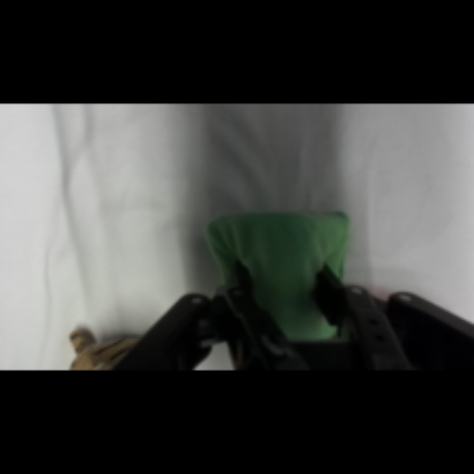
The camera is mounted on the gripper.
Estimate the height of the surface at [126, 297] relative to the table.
~0.0 cm
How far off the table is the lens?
~20.5 cm
